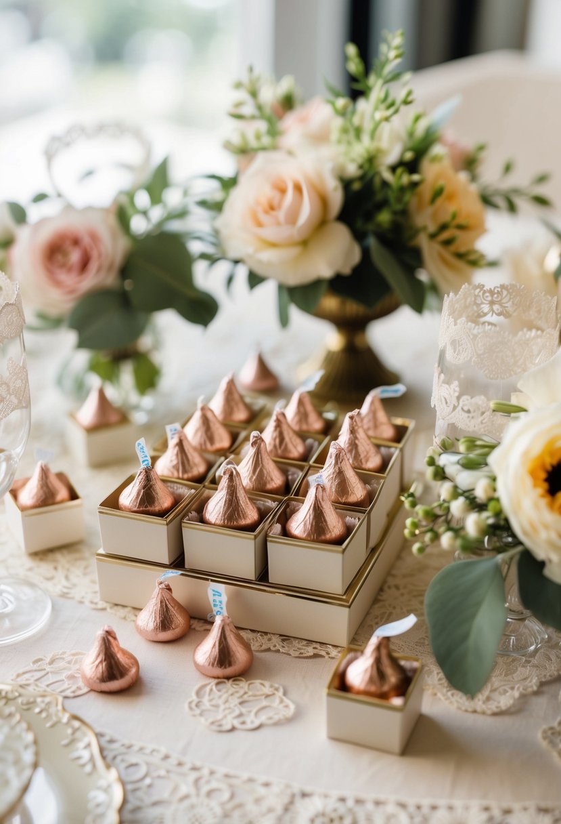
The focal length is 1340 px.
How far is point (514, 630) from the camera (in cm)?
54.9
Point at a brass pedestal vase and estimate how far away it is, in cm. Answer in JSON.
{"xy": [348, 351], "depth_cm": 73.3}
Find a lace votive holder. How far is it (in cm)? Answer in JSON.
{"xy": [488, 353], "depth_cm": 54.6}
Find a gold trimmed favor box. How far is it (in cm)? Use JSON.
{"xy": [373, 711], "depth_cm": 49.0}
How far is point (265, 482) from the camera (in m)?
0.569
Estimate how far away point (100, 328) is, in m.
0.684
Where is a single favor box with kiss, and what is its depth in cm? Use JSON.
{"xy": [45, 511], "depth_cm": 59.4}
